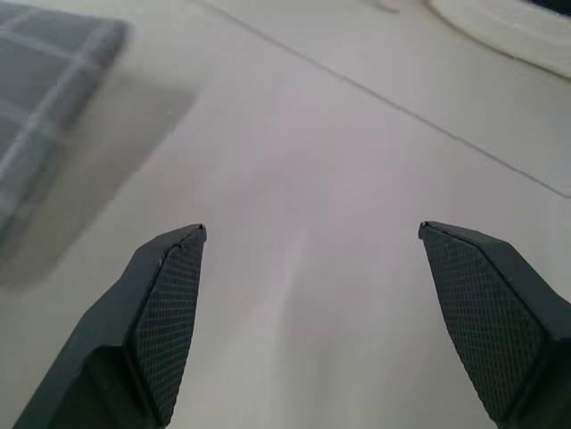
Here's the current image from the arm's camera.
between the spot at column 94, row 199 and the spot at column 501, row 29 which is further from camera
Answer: The spot at column 501, row 29
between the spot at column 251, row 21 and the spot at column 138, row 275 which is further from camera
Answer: The spot at column 251, row 21
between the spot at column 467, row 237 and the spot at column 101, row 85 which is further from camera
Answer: The spot at column 101, row 85
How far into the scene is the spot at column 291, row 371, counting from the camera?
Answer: 5.7 in
